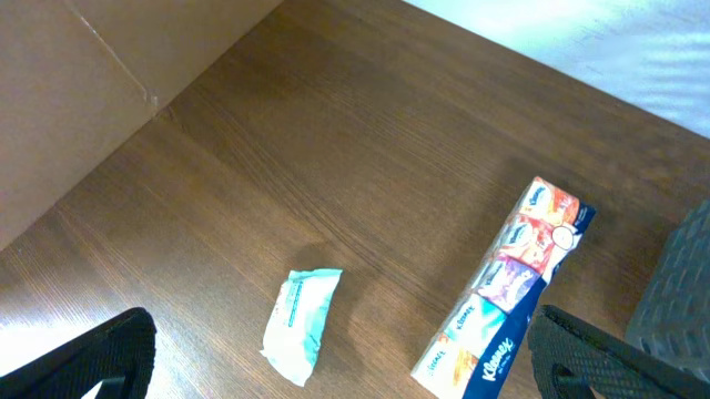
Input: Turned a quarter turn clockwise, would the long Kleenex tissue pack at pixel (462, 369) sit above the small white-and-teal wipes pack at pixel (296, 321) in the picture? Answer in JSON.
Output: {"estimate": "no"}
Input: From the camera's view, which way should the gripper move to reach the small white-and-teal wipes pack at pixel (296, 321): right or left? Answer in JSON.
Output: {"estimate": "left"}
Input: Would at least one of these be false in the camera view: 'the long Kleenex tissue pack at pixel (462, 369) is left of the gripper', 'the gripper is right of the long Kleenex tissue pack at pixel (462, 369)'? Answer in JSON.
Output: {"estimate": "yes"}
